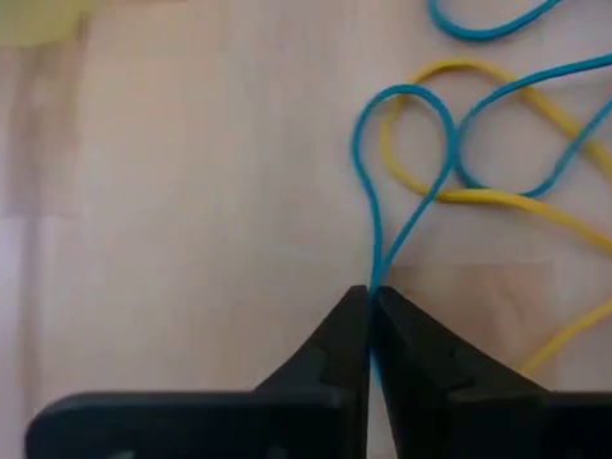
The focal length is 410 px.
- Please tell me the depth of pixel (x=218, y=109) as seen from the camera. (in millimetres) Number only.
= 115
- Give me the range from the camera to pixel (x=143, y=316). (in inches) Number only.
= 4.4
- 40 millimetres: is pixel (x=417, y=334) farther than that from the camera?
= yes
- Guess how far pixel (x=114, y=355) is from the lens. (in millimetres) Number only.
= 112
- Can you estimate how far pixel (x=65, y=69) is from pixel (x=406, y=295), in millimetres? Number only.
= 113
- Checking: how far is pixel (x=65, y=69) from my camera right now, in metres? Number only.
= 0.121
